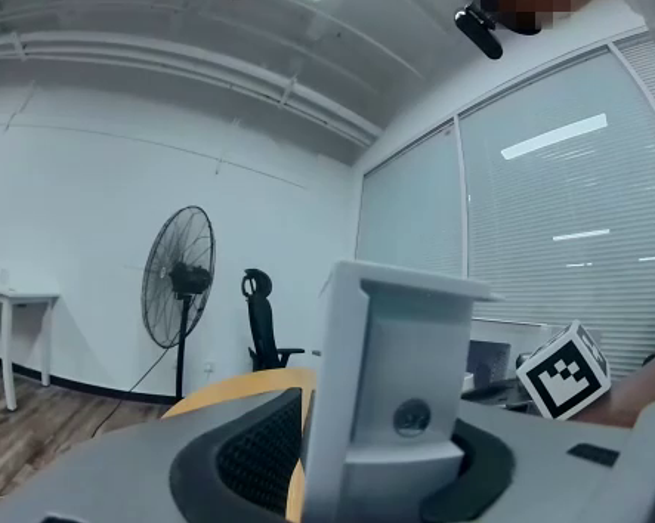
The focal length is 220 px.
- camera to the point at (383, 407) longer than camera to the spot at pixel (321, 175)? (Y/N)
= N
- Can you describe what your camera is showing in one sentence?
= A wide-angle view of an office-like room with white walls, a black standing fan, a black chair, windows with blinds, and a pale grey device or gripper part in the foreground.
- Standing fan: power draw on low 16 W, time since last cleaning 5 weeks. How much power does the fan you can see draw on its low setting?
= It draws 16 W on low.
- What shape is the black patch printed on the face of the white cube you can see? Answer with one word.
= Square
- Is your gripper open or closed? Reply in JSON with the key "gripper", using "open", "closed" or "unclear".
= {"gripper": "unclear"}
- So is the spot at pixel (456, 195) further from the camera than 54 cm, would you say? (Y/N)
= Y
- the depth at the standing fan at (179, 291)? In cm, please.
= 109.1
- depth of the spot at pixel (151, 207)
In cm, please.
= 153.8
